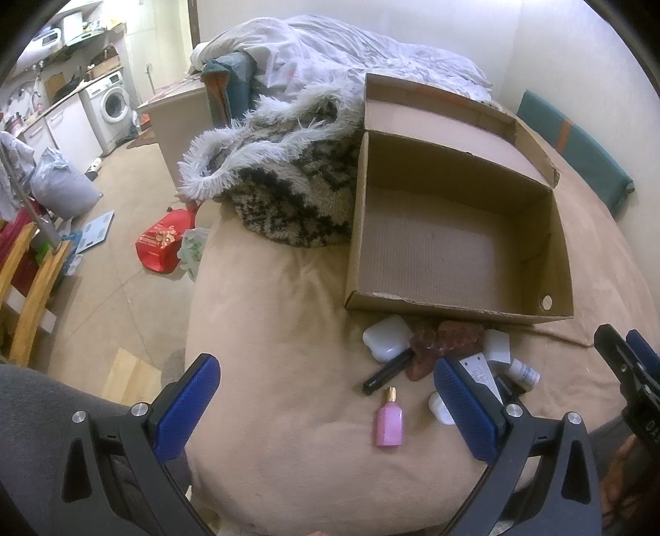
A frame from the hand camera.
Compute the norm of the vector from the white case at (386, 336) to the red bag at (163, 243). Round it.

~90 cm.

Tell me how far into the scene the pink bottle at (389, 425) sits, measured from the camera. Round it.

~21 cm.

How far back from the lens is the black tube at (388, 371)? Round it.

~24 cm.

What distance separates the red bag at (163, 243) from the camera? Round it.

~82 cm.

